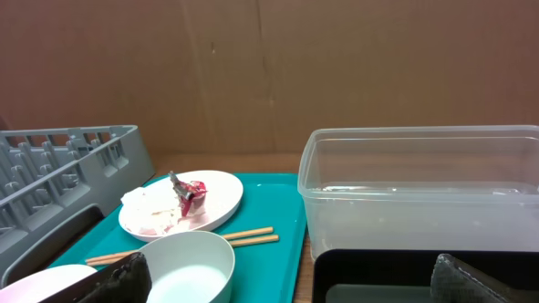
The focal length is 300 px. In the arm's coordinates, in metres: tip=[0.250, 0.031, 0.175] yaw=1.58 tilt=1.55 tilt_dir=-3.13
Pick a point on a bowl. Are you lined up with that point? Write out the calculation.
Bowl: pixel (189, 256)
Where the gripper would land, going straight down: below the picture
Offset right in the picture ≈ -0.131 m
Offset up in the picture ≈ 0.188 m
Picture right, in the arm's axes = (cos(yaw), sin(yaw)) = (cos(1.58), sin(1.58)) = (-0.009, 1.000)
Picture up, in the arm's axes = (-sin(yaw), cos(yaw)) = (-1.000, -0.009)
Move = offset right * picture right + offset up * picture up = -0.131 * (-0.009, 1.000) + 0.188 * (-1.000, -0.009) = (-0.187, -0.133) m
Goal = tip + move = (0.250, 0.031) + (-0.187, -0.133) = (0.063, -0.102) m
Length of the move = sqrt((-0.187)^2 + (-0.133)^2) = 0.229 m
Lined up (within 0.02 m)? 0.229 >= 0.02, so no
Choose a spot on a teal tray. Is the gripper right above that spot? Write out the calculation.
Teal tray: pixel (272, 206)
Where the gripper would land, going straight down: below the picture
Offset right in the picture ≈ -0.044 m
Offset up in the picture ≈ 0.310 m
Picture right, in the arm's axes = (cos(yaw), sin(yaw)) = (cos(1.58), sin(1.58)) = (-0.009, 1.000)
Picture up, in the arm's axes = (-sin(yaw), cos(yaw)) = (-1.000, -0.009)
Move = offset right * picture right + offset up * picture up = -0.044 * (-0.009, 1.000) + 0.310 * (-1.000, -0.009) = (-0.310, -0.047) m
Goal = tip + move = (0.250, 0.031) + (-0.310, -0.047) = (-0.060, -0.016) m
Length of the move = sqrt((-0.310)^2 + (-0.047)^2) = 0.314 m
Lined up (within 0.02 m)? 0.314 >= 0.02, so no
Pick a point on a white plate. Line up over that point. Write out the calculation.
White plate: pixel (223, 184)
Where the gripper would land, going straight down: below the picture
Offset right in the picture ≈ -0.127 m
Offset up in the picture ≈ 0.359 m
Picture right, in the arm's axes = (cos(yaw), sin(yaw)) = (cos(1.58), sin(1.58)) = (-0.009, 1.000)
Picture up, in the arm's axes = (-sin(yaw), cos(yaw)) = (-1.000, -0.009)
Move = offset right * picture right + offset up * picture up = -0.127 * (-0.009, 1.000) + 0.359 * (-1.000, -0.009) = (-0.358, -0.130) m
Goal = tip + move = (0.250, 0.031) + (-0.358, -0.130) = (-0.108, -0.099) m
Length of the move = sqrt((-0.358)^2 + (-0.130)^2) = 0.381 m
Already lined up (within 0.02 m)? 0.381 >= 0.02, so no
